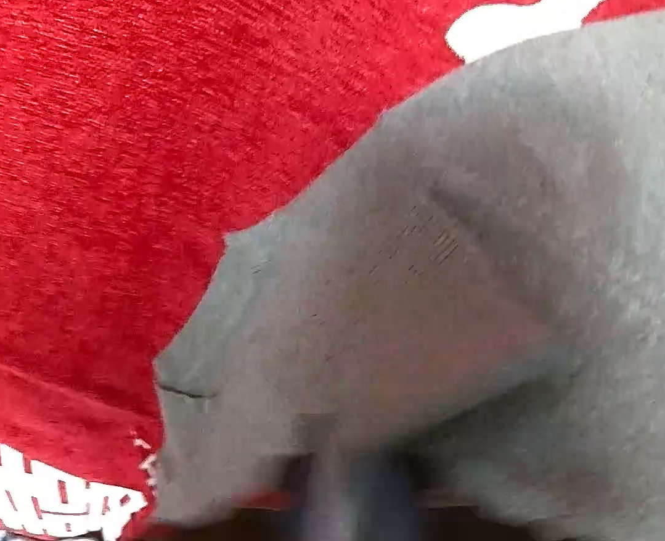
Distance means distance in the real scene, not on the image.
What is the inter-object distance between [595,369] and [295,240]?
140mm

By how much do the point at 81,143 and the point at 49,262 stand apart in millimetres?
88

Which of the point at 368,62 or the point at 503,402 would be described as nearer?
the point at 503,402

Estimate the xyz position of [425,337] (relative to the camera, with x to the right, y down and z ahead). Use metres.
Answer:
(0.032, 0.023, 0.127)

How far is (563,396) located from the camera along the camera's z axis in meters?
0.091

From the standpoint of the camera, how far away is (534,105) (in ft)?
0.371

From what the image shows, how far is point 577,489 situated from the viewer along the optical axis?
8.0cm

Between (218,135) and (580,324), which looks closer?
(580,324)

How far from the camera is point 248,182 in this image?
0.708 feet

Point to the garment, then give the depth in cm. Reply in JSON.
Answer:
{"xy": [575, 250], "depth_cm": 9.5}

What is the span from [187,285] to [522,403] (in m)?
0.221

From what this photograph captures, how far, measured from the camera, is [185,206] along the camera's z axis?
214mm

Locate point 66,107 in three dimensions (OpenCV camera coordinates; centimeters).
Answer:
(-14.3, -9.4, 15.3)

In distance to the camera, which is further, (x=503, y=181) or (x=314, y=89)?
(x=314, y=89)

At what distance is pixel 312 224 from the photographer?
0.579ft

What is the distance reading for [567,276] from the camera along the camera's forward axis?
0.096 meters

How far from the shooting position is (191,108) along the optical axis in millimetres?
179

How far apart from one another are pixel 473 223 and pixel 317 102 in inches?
4.66
